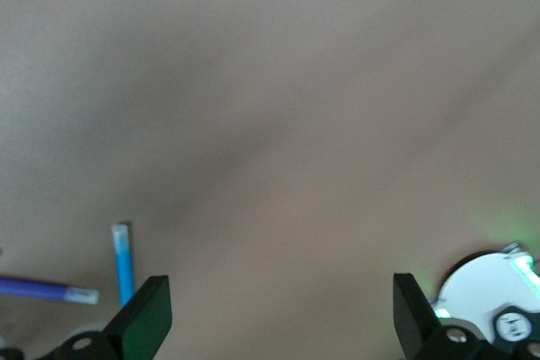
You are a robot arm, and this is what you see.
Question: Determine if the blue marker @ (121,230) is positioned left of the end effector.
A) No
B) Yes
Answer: B

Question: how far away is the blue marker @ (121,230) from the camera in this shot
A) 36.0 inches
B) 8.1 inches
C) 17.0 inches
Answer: C

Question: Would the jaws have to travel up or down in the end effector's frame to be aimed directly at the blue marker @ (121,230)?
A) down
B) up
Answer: A

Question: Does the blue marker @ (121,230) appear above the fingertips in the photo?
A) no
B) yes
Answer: B

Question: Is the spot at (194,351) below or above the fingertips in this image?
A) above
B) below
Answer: B

